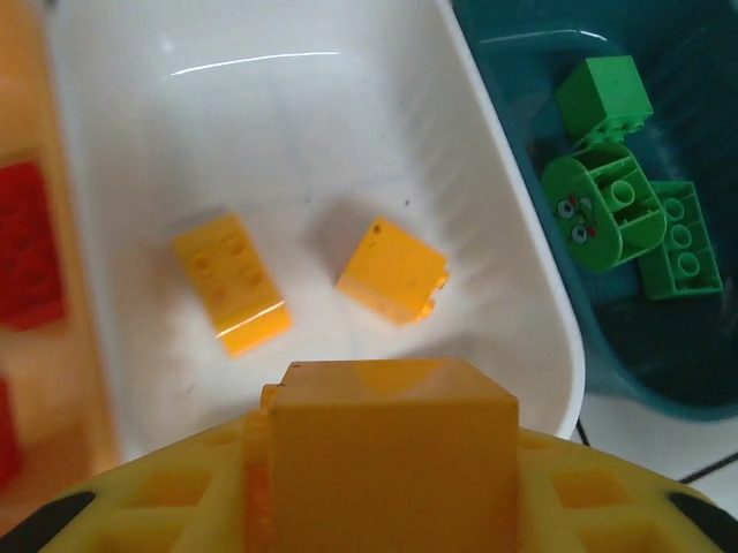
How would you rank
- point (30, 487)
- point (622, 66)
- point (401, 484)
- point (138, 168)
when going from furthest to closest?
point (622, 66) → point (138, 168) → point (30, 487) → point (401, 484)

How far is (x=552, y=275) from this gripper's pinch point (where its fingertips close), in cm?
11.5

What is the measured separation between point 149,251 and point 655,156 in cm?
29.7

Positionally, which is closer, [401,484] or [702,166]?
[401,484]

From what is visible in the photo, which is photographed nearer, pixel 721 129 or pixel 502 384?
pixel 502 384

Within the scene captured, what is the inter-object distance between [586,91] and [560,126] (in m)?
0.024

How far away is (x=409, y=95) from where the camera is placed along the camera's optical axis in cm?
24.0

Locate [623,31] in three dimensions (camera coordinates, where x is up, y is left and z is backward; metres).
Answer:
(0.157, -0.162, -0.286)

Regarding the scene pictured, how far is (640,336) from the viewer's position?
9.83 inches

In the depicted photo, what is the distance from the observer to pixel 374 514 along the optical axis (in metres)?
0.062

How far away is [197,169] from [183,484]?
19.0cm

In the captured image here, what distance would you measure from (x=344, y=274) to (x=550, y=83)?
0.192 metres

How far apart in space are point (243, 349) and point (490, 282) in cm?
11.8

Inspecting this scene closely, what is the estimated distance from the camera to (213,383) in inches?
7.98

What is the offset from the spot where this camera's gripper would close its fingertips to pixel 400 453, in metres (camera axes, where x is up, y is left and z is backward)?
(0.011, -0.003, 0.032)

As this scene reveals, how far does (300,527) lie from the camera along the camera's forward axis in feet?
0.200

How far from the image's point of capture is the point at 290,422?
60mm

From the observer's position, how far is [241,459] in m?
0.072

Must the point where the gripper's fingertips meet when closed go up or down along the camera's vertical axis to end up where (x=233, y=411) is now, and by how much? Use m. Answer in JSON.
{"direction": "down", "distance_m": 0.025}

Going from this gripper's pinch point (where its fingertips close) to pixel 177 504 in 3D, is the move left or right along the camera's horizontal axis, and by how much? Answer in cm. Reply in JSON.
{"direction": "left", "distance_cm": 2.8}

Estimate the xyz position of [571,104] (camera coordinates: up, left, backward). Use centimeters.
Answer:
(10.4, -12.1, -26.9)

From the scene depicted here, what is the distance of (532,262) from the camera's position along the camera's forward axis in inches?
7.22

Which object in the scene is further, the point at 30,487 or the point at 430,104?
the point at 430,104

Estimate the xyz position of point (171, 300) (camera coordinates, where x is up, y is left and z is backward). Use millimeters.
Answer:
(-9, 88, -203)

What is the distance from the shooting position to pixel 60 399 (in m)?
0.190

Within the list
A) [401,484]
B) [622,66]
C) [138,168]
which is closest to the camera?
[401,484]

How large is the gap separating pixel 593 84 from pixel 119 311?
10.26 inches
